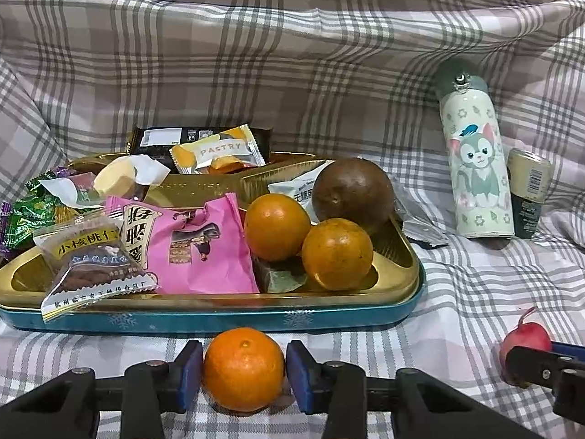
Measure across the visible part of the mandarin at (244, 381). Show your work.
True span ≈ 3.8 cm
Edge pixels: (244, 327), (244, 413)
Span in the image = 413 - 327 = 86 px
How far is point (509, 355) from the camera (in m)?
0.149
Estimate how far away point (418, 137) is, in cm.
32.7
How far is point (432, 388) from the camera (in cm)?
8.1
